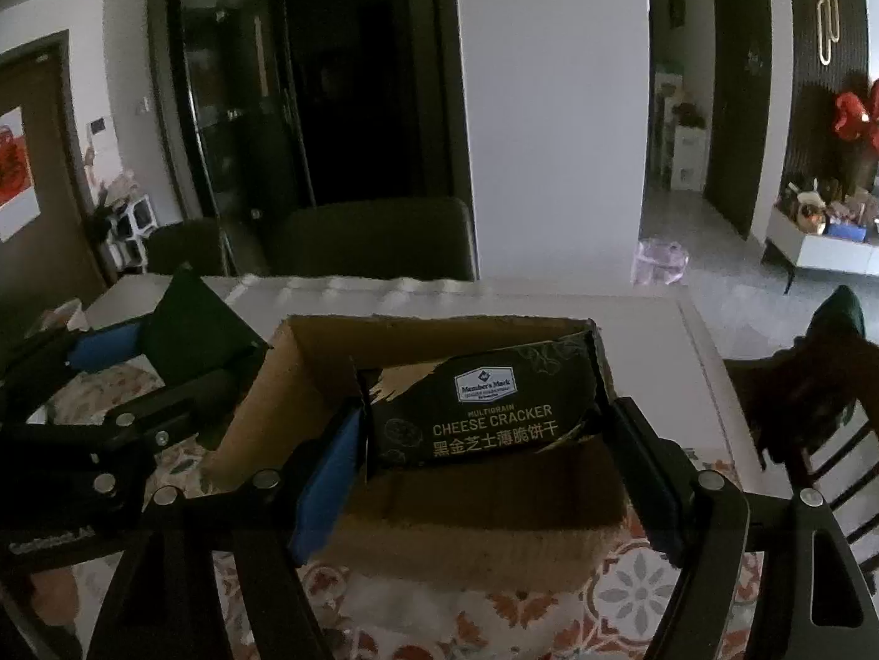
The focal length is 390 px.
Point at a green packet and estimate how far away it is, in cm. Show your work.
Position in the image: (533, 396)
Endpoints: (472, 354), (490, 454)
Apparent size = sqrt((490 - 472)^2 + (454 - 354)^2) = 102 px
Physical size ≈ 3.1 cm
Distance from the camera = focal length * physical size / apparent size = 390 * 3.1 / 102 = 11.9 cm
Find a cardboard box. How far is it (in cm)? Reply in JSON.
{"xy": [526, 521], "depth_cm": 26.6}
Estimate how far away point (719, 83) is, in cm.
237.2
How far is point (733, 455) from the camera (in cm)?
29.7
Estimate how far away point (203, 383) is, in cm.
10.3
